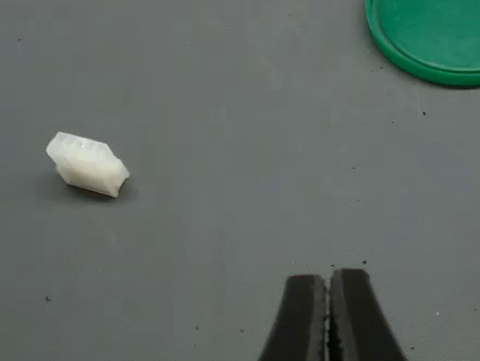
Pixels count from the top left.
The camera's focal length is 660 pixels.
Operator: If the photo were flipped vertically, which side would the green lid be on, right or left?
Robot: Right
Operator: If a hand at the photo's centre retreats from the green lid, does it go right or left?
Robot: Left
